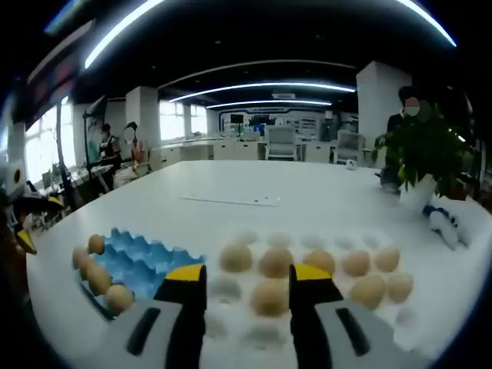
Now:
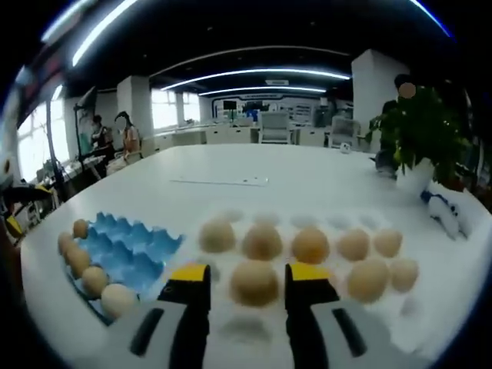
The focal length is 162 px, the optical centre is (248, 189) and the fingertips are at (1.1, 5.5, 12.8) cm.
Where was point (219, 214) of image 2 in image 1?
[234, 235]
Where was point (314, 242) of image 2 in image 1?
[322, 261]
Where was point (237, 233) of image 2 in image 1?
[254, 254]
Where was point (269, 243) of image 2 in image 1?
[283, 263]
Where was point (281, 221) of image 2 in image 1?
[292, 242]
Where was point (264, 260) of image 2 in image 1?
[278, 278]
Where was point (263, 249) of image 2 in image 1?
[277, 268]
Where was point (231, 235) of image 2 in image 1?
[248, 256]
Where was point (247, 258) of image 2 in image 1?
[264, 277]
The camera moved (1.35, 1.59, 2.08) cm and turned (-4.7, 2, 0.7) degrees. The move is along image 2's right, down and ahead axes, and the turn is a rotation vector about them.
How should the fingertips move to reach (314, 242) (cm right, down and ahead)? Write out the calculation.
Match in image 1: (322, 261)
Lens distortion: too large to triangulate
Depth by eye ≈ 14.5 cm
Right of the camera ≈ 6.6 cm
Down from the camera ≈ 5.3 cm
Offset = (right, down, depth) - fingertips = (6.6, 5.3, 14.5) - (1.1, 5.5, 12.8) = (5.5, -0.2, 1.7) cm
Would closing now pinch that exact spot? no
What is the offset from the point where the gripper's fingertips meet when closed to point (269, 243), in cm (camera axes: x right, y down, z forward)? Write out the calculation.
Match in image 1: (283, 263)
Lens distortion: small
Without the rotation = (283, 263) rotated by (4.7, -2, -0.7) degrees = (277, 247)
Disparity in x = 277 - 269 = 8 px, too small to triangulate
Depth by eye ≈ 15.3 cm
Right of the camera ≈ 2.1 cm
Down from the camera ≈ 5.3 cm
Offset = (right, down, depth) - fingertips = (2.1, 5.3, 15.3) - (1.1, 5.5, 12.8) = (1.0, -0.2, 2.5) cm
Would closing now pinch that exact spot? no
